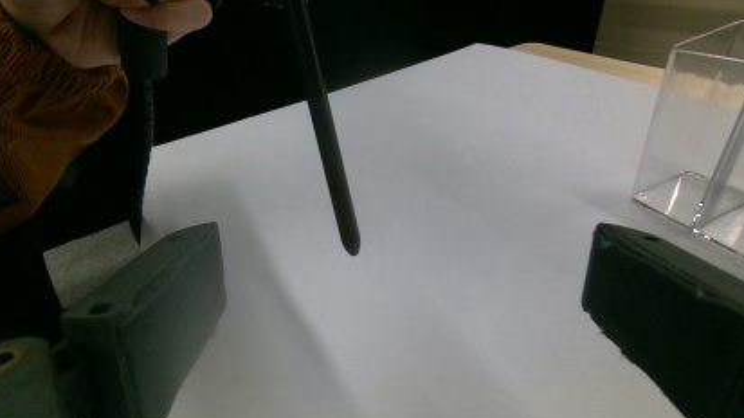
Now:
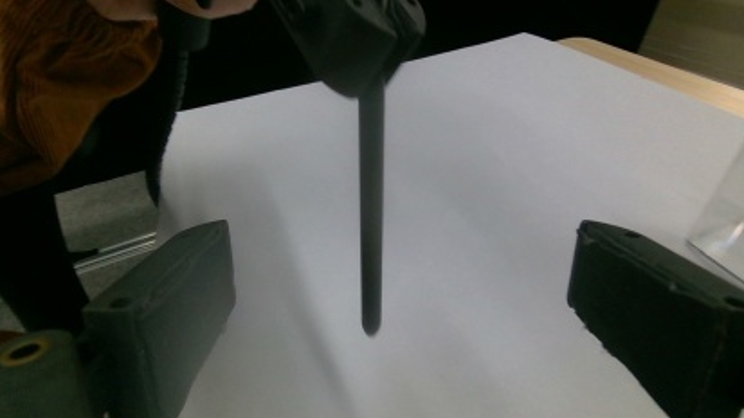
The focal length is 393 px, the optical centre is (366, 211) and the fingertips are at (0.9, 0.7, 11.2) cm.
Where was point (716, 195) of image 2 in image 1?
[645, 153]
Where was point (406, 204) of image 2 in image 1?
[378, 201]
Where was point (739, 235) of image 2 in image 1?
[679, 189]
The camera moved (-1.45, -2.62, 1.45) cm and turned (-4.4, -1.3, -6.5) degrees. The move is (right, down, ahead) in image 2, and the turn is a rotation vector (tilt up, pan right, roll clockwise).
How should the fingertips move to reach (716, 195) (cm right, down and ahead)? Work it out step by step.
Same point in image 1: (645, 153)
Lens distortion: small
Corrected for the turn = (645, 153) rotated by (4.4, 1.3, 6.5) degrees = (669, 154)
Shift in x = 669 - 716 = -47 px
Pixels from centre = 669 - 366 = 303 px
Depth = (focal length * move right - pixels from centre * move ahead) / shift = (393 * (-1.45) - 303 * 1.45) / (-47) = (-569.85 - 439.35) / (-47) = -1009.2 / (-47) = 21.5 cm
Right of the camera ≈ 19.3 cm
Down from the camera ≈ -0.9 cm
Offset = (right, down, depth) - fingertips = (19.3, -0.9, 21.5) - (0.9, 0.7, 11.2) = (18.4, -1.6, 10.3) cm
Is that point where the fingertips would close? no
